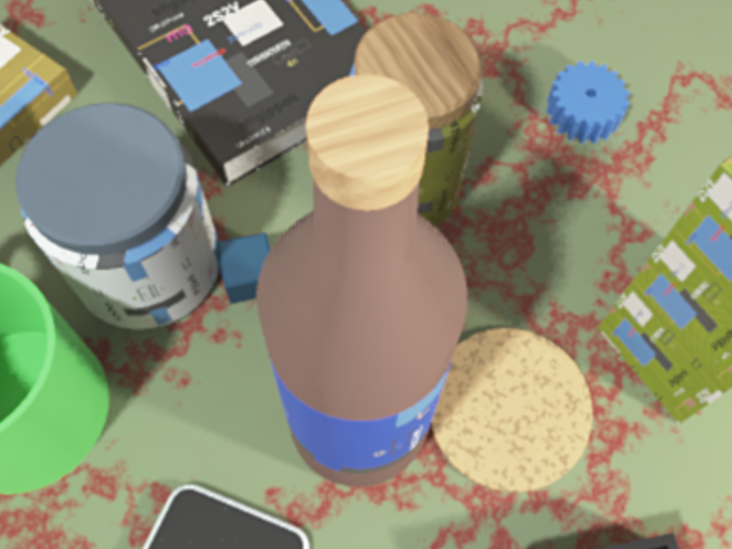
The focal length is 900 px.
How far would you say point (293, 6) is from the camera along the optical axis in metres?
0.571

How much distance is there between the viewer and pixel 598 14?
1.991 feet

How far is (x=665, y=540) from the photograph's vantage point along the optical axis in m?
0.442

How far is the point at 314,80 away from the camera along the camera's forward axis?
0.550 m

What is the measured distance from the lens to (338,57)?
1.826 feet

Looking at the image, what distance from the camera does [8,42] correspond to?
55.5cm

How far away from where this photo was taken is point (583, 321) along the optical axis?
52.1cm

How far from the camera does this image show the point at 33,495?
1.585 ft

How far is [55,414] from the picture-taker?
43.0 centimetres
